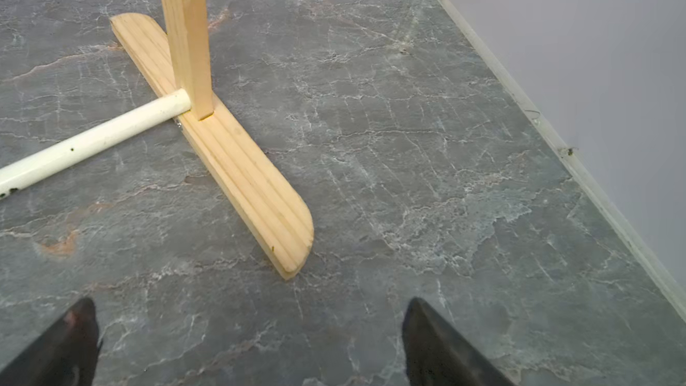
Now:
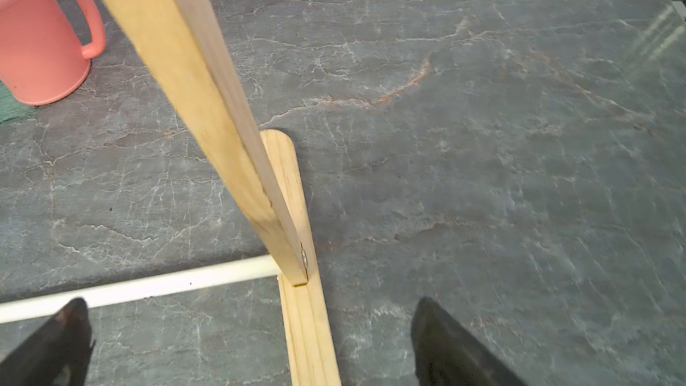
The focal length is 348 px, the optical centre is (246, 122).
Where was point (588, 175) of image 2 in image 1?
[371, 92]
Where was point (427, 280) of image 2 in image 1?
[222, 220]
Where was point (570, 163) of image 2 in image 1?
[356, 84]
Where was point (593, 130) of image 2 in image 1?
[371, 56]
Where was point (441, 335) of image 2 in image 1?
on the gripper
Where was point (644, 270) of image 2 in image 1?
[422, 165]
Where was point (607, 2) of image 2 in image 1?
out of view
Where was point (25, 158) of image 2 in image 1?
out of view
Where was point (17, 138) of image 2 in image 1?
out of view
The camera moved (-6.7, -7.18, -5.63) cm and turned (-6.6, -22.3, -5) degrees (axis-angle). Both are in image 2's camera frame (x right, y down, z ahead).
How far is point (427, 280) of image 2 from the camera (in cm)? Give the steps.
Match in image 1: (222, 220)
Lens distortion: small, but non-square pixels can throw off triangulation
Depth ~ 23.9 cm
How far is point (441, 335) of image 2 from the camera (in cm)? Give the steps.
Match in image 1: it moves with the camera, so can't triangulate
Depth ~ 8.9 cm
